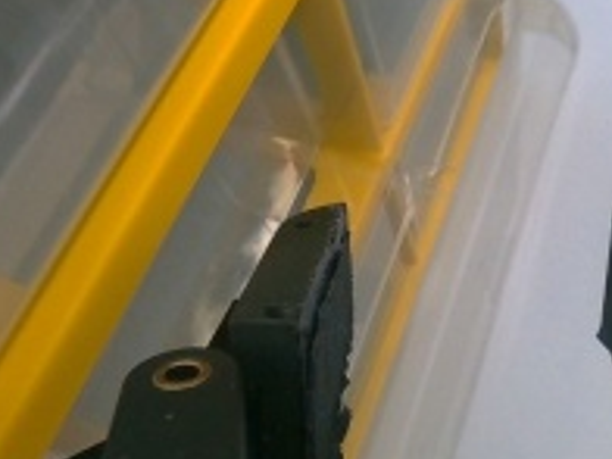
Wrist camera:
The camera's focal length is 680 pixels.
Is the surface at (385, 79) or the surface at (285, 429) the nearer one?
surface at (285, 429)

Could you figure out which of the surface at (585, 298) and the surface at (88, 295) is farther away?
surface at (585, 298)

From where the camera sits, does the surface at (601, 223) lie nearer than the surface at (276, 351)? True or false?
false

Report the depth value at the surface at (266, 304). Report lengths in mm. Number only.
78

